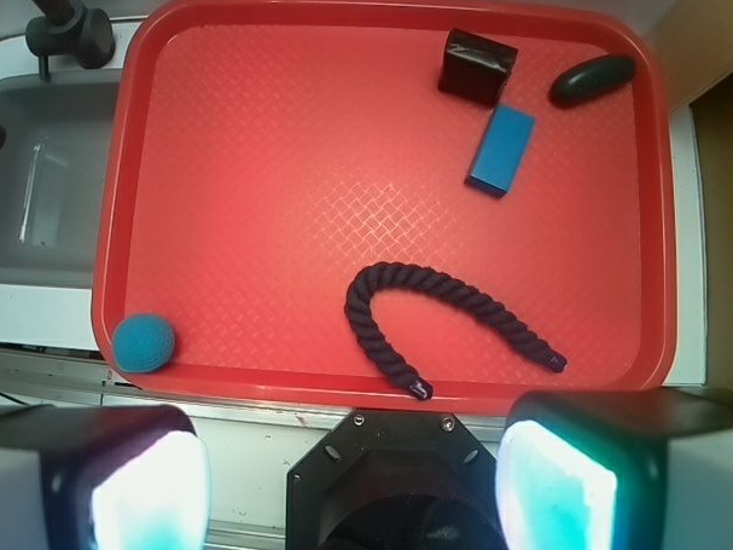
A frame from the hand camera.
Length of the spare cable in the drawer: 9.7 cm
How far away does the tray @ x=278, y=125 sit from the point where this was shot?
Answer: approx. 0.319 m
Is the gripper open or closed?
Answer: The gripper is open, with its two fingers wide apart.
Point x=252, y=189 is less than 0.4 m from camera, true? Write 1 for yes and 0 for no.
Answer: 1
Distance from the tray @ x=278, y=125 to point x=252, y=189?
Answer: approx. 0.057 m
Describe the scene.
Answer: Several small objects are spread out on a tray, seen from above. There is a dark twisted rope, a blue block, a black block, a dark oval object and a blue ball. A grey sink basin is partly visible on the left, and two glowing gripper fingers are at the bottom.
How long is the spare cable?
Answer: 9.7 cm
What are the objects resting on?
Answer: They are resting on a red tray with a textured surface.
